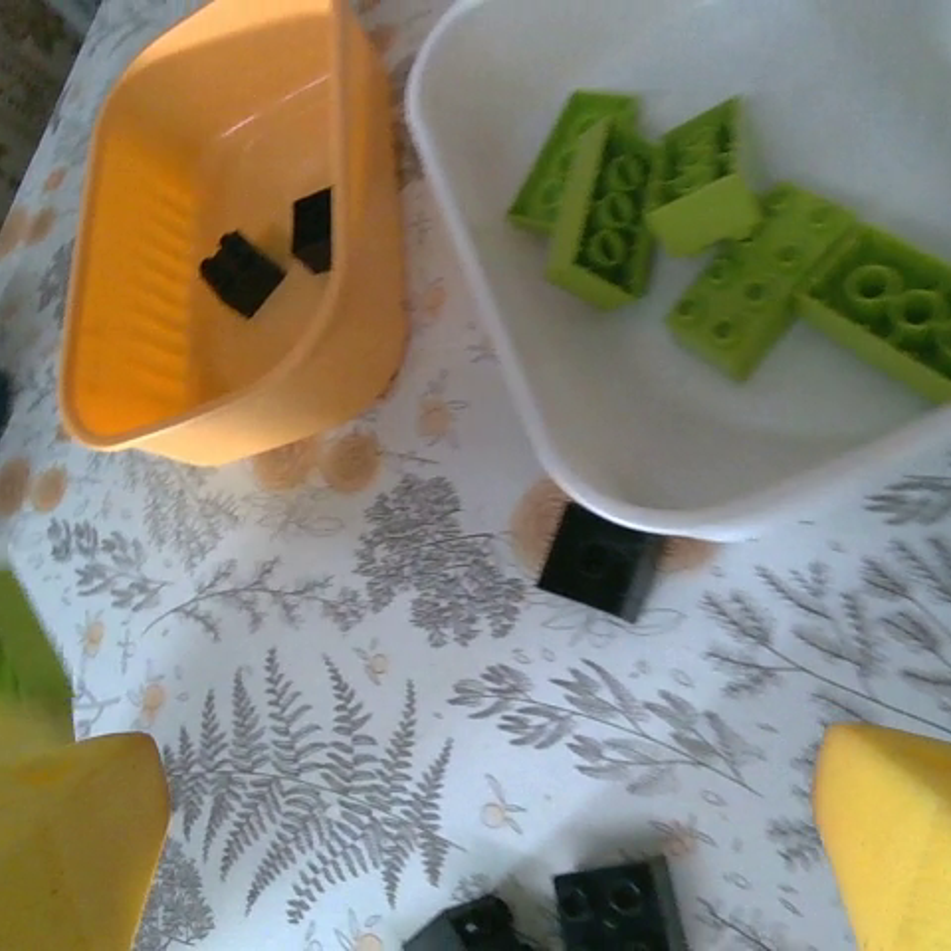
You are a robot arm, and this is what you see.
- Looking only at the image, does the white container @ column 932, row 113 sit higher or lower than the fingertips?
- higher
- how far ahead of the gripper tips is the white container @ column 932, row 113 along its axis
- approx. 8.3 in
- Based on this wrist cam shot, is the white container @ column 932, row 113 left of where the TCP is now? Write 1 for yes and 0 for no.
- 0
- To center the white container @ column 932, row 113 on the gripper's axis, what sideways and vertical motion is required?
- 5.9 in right and 2.9 in up
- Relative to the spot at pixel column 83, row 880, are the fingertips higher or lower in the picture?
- higher
